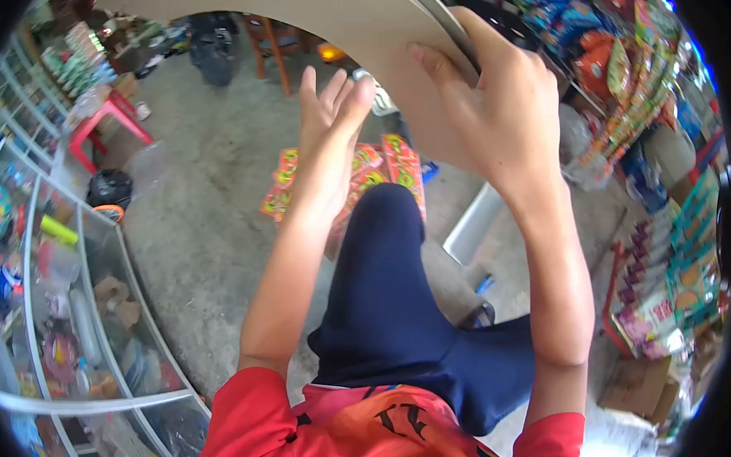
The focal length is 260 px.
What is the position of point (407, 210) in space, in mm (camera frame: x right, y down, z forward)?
(72, -31, 428)

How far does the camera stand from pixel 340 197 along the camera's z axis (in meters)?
0.245

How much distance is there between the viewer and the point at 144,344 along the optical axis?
56.1cm

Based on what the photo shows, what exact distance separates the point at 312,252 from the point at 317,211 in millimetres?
54

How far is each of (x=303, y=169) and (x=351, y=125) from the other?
0.058m

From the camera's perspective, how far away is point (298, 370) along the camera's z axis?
2.416 feet

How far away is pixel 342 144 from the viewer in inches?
7.49

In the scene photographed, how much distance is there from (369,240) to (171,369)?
83.2cm

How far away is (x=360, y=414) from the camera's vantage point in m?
0.315

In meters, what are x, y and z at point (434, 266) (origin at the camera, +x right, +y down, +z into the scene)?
(0.240, 0.130, 0.858)

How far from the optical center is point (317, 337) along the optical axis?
1.451 ft

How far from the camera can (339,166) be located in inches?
8.06

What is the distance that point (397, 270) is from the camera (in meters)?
0.412

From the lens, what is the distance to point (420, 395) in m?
0.364

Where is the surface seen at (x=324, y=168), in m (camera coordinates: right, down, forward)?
(-0.033, -0.049, 0.200)
